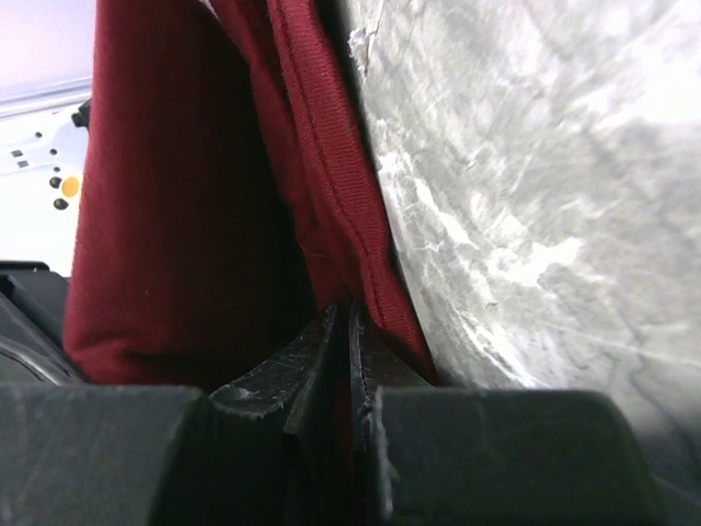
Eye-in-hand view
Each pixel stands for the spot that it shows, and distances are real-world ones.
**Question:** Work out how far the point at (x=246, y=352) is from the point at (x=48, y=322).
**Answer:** 6.1 cm.

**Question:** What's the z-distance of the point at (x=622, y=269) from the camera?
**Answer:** 4.1 cm.

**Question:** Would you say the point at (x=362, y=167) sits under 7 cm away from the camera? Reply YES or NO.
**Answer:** NO.

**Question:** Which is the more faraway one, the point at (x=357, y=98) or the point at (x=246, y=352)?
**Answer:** The point at (x=246, y=352).

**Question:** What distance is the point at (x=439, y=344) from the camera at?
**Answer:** 9.7 cm.

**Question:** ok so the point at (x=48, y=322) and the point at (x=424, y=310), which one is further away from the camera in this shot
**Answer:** The point at (x=48, y=322).

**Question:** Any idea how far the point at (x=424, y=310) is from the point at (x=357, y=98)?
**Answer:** 5.2 cm.

